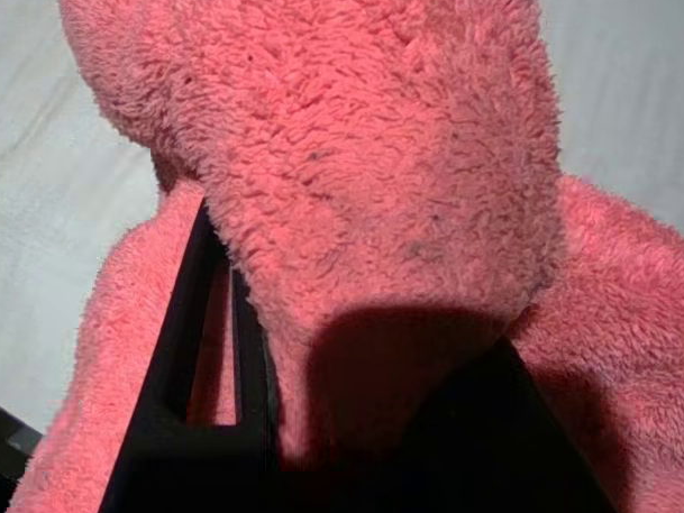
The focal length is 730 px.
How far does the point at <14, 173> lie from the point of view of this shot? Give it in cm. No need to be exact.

29cm

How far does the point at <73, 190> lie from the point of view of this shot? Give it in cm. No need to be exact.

29cm

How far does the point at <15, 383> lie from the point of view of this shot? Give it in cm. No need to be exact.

28cm

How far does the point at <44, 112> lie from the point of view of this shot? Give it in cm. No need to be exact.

30cm

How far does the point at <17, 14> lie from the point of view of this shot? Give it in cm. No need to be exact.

31cm

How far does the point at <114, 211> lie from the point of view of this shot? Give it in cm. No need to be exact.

29cm

